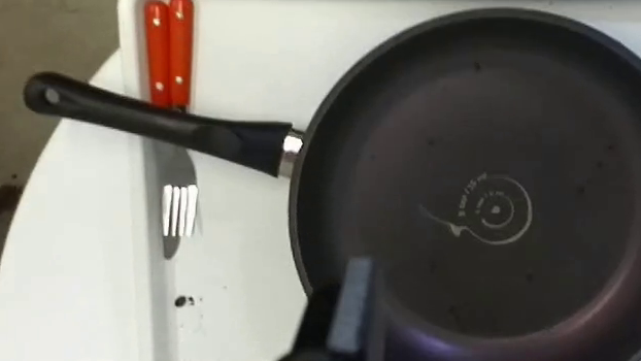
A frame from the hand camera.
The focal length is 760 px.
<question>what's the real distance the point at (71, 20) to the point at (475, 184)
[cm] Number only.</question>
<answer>127.1</answer>
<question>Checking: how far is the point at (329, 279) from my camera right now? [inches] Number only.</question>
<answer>24.2</answer>
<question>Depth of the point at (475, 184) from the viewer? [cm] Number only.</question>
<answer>60.2</answer>
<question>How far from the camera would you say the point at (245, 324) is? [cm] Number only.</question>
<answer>67.3</answer>
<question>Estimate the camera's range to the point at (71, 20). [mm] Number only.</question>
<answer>1660</answer>
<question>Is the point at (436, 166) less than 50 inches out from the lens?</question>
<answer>yes</answer>
